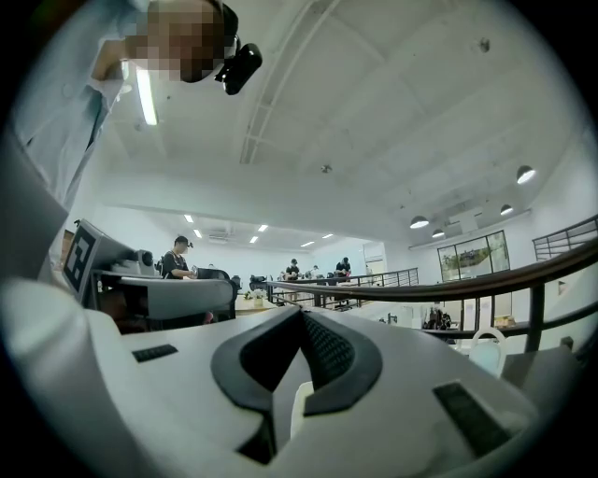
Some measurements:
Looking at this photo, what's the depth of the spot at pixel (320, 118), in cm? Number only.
207.9
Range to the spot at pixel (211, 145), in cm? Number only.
230.9
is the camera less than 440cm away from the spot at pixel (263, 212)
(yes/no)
yes
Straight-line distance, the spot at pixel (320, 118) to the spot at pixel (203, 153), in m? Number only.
2.499
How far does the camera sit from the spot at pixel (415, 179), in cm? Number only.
334.6
